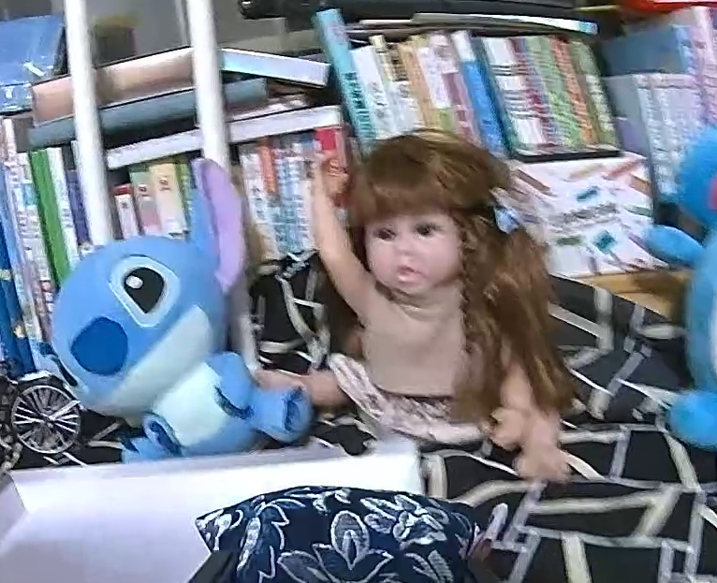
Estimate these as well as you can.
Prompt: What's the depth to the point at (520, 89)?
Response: roughly 59.0 cm

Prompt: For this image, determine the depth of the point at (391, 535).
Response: roughly 12.9 cm

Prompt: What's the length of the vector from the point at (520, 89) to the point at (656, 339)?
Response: roughly 24.4 cm

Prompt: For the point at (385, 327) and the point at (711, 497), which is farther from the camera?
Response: the point at (385, 327)

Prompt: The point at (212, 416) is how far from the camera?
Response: roughly 48.6 cm

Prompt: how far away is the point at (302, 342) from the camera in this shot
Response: roughly 58.2 cm

